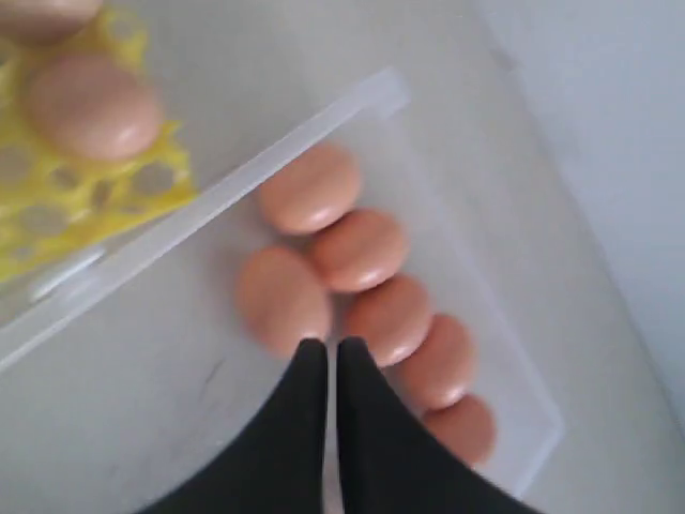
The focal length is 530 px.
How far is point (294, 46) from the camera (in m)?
0.296
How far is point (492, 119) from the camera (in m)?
0.386
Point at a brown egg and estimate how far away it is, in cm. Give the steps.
Pixel: (317, 187)
Edges: (271, 223), (354, 160)
Span in pixels = √((354 - 271)² + (223 - 160)²) = 104 px
Real span ≈ 5.3 cm
Distance = focal length · real span / span in pixels = 530 · 5.3 / 104 = 27.0 cm
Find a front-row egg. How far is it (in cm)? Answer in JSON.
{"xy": [465, 427], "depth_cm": 29.7}
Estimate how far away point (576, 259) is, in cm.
43.2
